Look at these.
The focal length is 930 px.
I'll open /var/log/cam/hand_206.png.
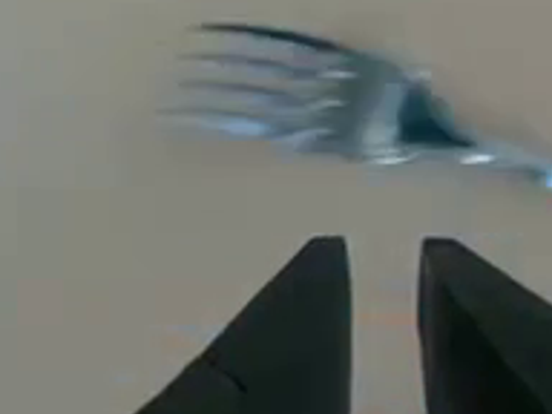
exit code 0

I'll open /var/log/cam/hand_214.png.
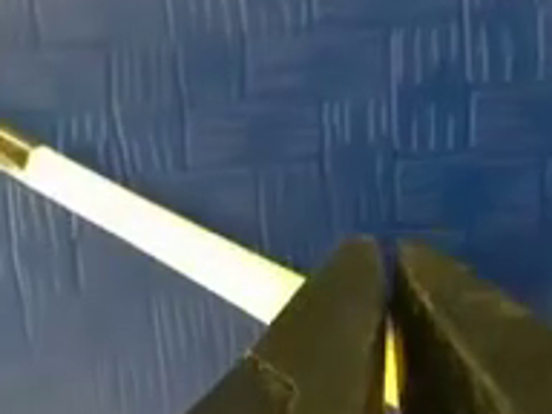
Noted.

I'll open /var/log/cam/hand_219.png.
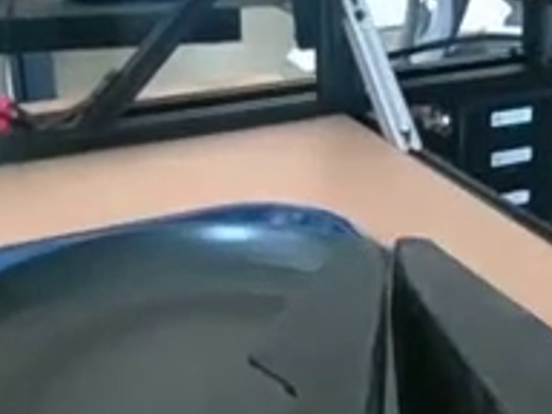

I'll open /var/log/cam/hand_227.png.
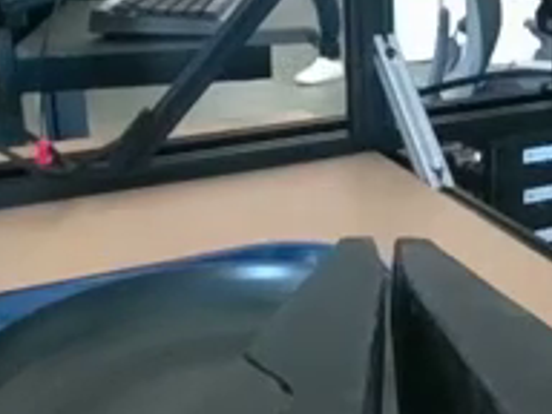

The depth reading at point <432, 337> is 82 mm.
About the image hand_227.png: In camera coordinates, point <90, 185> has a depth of 900 mm.
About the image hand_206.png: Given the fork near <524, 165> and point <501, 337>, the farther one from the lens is the fork near <524, 165>.
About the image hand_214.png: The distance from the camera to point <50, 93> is 105 mm.
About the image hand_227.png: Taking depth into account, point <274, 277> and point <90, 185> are 398 mm apart.
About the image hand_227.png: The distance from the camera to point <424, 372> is 86 mm.
